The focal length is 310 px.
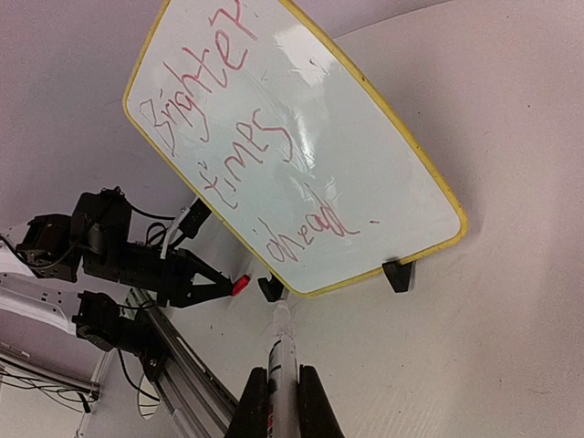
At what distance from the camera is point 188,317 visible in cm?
50.3

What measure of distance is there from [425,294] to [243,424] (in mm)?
230

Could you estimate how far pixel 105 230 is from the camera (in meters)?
0.31

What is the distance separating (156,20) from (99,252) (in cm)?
25.8

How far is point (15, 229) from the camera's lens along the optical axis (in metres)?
0.32

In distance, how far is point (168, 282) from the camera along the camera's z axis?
37.1 centimetres

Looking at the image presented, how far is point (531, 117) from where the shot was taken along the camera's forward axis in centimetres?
23.7

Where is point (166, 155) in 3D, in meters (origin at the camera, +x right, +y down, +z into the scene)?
(-0.124, -0.068, 0.310)

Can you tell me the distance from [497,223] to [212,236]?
472 millimetres

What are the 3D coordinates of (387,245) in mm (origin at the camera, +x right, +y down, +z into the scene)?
(84, 20, 249)

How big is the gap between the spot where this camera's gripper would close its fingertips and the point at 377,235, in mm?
176

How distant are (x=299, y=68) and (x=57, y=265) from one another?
1.129 feet

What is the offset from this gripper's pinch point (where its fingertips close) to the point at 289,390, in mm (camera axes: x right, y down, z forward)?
(-1, -1, -9)

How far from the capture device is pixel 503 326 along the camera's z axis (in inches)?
7.47

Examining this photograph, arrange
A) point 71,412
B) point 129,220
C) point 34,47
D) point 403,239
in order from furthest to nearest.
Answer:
point 71,412 > point 34,47 > point 129,220 > point 403,239

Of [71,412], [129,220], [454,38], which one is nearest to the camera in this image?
[129,220]

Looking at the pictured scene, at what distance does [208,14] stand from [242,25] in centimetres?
3.2

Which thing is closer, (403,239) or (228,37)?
(228,37)

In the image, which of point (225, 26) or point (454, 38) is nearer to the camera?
point (225, 26)

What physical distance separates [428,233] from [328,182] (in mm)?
87

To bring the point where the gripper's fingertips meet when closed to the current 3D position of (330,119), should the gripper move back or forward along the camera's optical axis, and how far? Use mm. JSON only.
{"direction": "forward", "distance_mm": 114}

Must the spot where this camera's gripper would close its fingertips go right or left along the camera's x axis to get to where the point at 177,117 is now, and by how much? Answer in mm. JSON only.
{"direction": "left", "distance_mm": 102}

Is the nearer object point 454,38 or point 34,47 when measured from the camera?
point 454,38

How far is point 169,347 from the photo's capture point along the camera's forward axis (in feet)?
1.57

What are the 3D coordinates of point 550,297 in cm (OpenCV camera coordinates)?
(19.7, 5.7, 17.1)

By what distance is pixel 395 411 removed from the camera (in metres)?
0.21

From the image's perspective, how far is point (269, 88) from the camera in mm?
215
